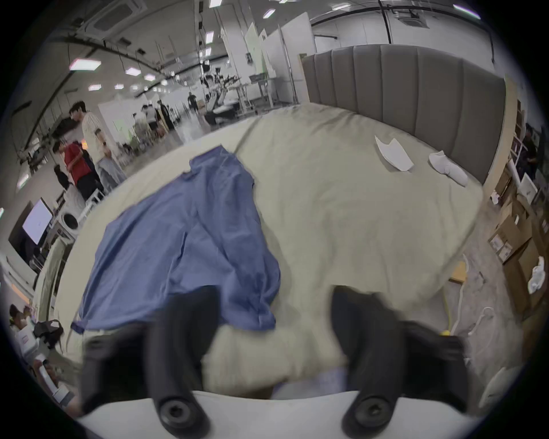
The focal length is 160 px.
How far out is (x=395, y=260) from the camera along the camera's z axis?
186 mm

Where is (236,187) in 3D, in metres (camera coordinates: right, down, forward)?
(-0.085, -0.072, 0.351)

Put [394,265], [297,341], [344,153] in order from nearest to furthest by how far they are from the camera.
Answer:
[297,341] → [394,265] → [344,153]

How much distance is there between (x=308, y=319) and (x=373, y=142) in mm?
518

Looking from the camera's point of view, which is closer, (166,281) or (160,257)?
(166,281)

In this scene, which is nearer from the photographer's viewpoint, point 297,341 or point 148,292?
point 297,341

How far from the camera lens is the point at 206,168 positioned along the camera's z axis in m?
0.445

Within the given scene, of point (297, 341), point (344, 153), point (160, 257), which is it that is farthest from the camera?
point (344, 153)

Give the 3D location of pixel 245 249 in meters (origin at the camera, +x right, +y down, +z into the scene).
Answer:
(-0.044, 0.044, 0.239)

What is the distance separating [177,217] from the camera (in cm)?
34.0

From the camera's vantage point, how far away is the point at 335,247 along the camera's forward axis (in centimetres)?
22.5

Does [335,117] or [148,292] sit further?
[335,117]

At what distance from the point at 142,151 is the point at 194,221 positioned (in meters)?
6.999

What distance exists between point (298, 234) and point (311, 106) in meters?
0.958

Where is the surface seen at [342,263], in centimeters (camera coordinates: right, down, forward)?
(9.3, 6.0, 20.6)

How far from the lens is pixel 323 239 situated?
239 millimetres

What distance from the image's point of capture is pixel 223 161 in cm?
46.8

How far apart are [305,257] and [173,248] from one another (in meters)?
0.249

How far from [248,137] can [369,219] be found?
0.576 metres

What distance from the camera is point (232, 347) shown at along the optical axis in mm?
157

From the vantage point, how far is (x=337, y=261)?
209mm

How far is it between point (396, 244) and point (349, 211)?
98 millimetres

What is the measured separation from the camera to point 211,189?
1.243 feet
